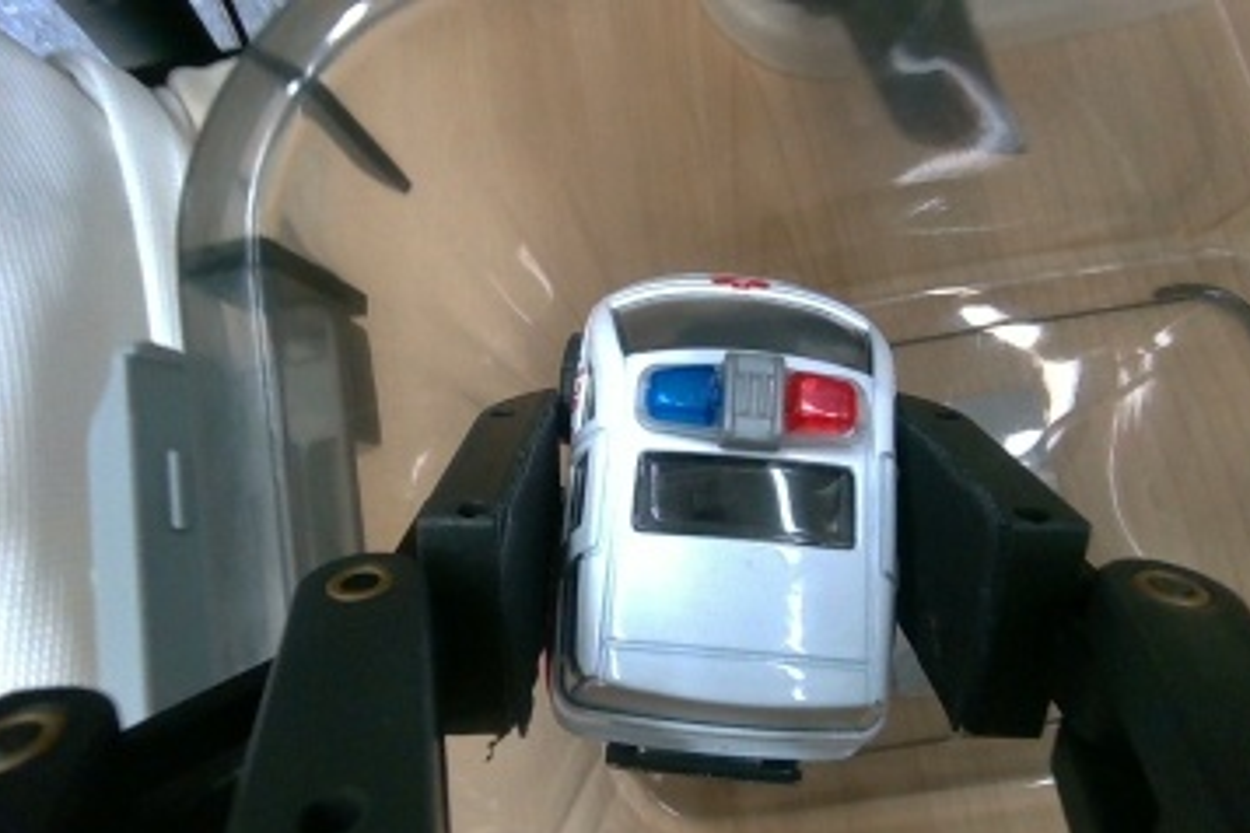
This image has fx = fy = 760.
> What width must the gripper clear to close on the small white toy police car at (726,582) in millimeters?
36
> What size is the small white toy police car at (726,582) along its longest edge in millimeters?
58
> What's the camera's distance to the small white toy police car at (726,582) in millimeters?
83
